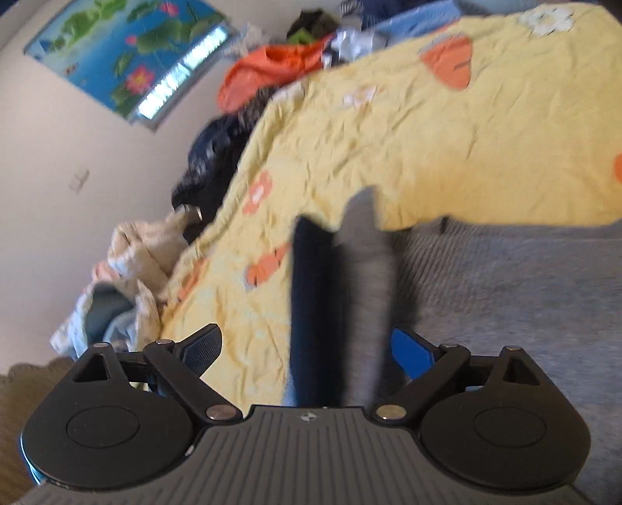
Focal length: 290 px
> Measured from the camera, is point (133, 336) farther than point (318, 146)? Reply YES or NO.
YES
> Would you say point (552, 317) is behind point (242, 228), depth-wise, from the camera's view? Reply YES or NO.
NO
> Please report the distance between the lens and point (130, 171). Reply in plain English.
It's 1.632 meters away.
> What depth does the camera see point (214, 51) at? Reply in plain English.
Its depth is about 1.733 meters.
> distance point (214, 51) and point (133, 336)
Reply in plain English.
They're about 2.171 meters apart.
> please estimate depth for point (145, 145)
Reply in plain English.
About 1.653 meters.
